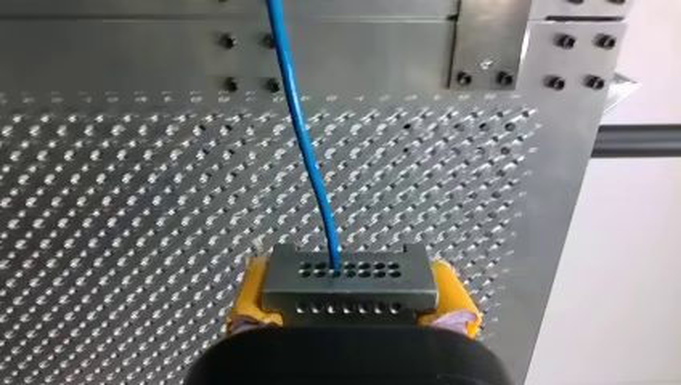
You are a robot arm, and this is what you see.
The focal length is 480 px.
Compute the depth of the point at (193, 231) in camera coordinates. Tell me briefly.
About 41.3 centimetres.
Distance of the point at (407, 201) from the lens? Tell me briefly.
Around 40.9 centimetres.
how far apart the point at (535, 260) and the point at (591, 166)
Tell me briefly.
Roughly 9.9 centimetres.
